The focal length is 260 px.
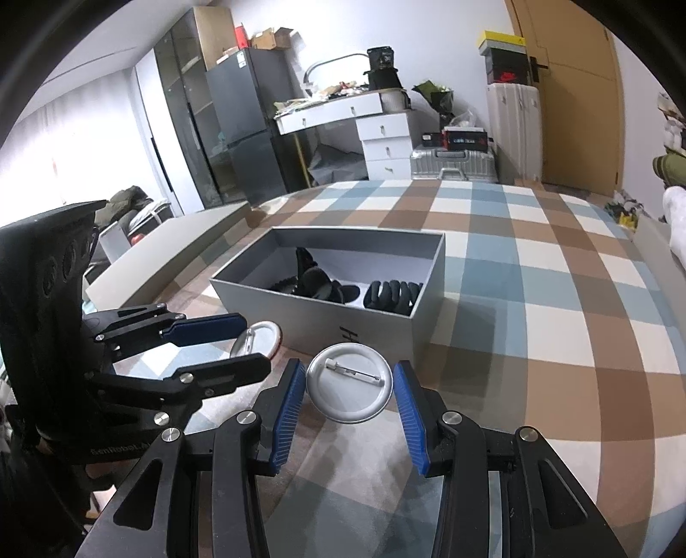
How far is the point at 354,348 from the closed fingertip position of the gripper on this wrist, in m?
0.011

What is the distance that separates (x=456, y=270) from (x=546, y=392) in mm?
155

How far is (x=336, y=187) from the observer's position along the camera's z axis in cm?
56.7

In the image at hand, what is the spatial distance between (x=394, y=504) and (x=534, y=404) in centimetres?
10.9

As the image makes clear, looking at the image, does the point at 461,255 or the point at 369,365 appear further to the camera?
the point at 461,255

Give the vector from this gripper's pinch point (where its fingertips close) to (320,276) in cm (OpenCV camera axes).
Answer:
(-2.4, -5.3, 6.6)

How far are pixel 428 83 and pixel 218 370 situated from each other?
187.7 cm

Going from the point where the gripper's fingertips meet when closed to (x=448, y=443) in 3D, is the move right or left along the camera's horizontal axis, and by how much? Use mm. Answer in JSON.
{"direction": "right", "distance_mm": 29}

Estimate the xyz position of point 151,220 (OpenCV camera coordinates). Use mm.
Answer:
(-1298, -502, 1299)

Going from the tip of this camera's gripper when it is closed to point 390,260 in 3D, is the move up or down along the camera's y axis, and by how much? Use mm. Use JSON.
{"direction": "up", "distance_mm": 70}

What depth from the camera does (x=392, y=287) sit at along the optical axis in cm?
18.2

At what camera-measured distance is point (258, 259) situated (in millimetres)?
261

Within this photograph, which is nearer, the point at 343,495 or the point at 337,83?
the point at 343,495

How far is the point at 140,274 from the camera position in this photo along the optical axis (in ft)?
1.133

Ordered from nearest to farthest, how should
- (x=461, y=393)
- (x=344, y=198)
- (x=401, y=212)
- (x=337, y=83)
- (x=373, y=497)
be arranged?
(x=373, y=497) < (x=461, y=393) < (x=401, y=212) < (x=344, y=198) < (x=337, y=83)

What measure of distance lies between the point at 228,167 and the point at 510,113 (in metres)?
2.347

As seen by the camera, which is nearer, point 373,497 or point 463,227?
point 373,497

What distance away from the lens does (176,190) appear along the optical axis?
8.036ft

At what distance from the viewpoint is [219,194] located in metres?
2.367

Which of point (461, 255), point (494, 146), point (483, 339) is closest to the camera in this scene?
point (483, 339)

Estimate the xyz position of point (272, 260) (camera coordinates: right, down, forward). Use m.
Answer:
(-0.086, -0.041, 0.279)

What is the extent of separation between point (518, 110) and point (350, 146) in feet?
4.576

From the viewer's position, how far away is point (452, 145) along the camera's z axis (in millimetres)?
1147

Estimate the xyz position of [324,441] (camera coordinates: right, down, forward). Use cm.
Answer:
(-1.7, 9.1, 15.1)

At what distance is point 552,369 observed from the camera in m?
0.148

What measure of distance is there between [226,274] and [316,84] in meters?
1.940

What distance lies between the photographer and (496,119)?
3.534 feet
